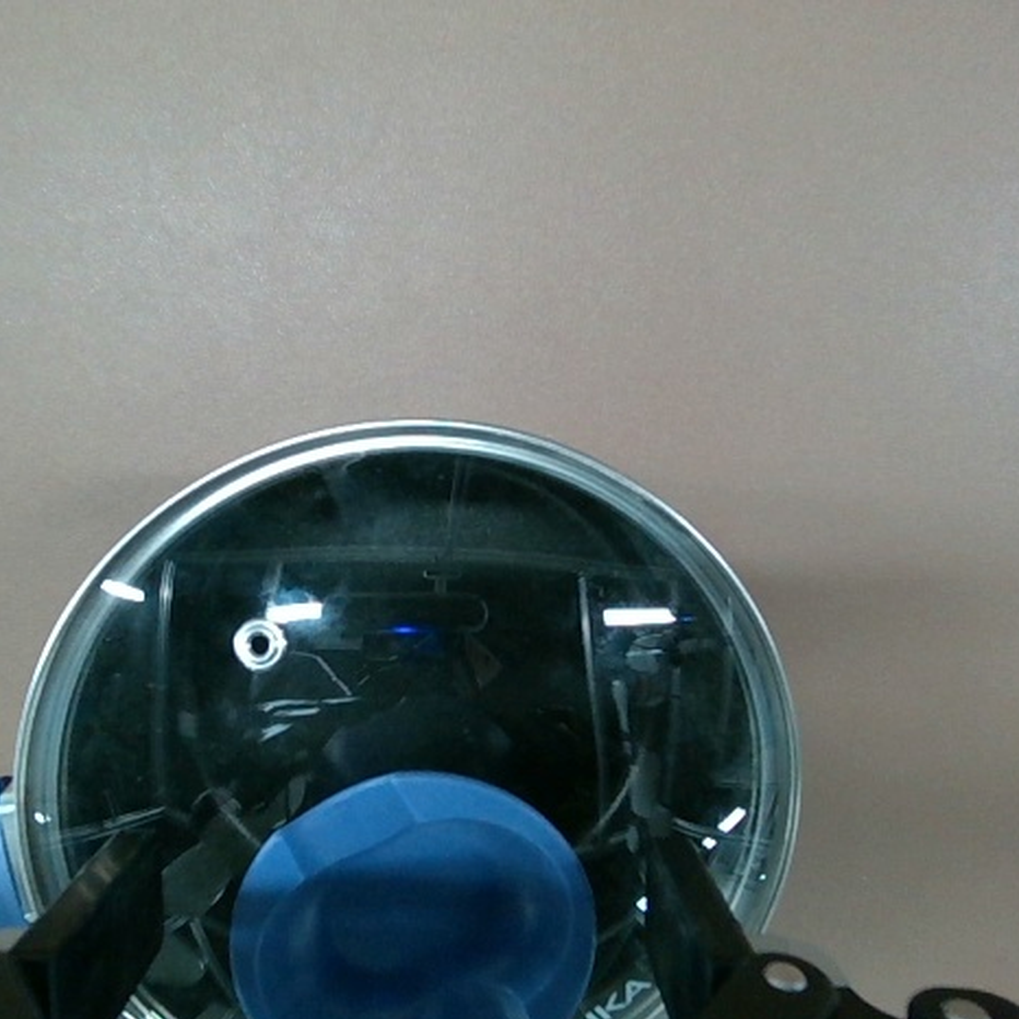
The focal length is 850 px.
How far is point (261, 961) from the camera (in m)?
0.135
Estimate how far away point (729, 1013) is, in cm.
9.8
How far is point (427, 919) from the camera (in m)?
0.139
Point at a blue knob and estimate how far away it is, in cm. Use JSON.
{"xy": [407, 917], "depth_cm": 13.9}
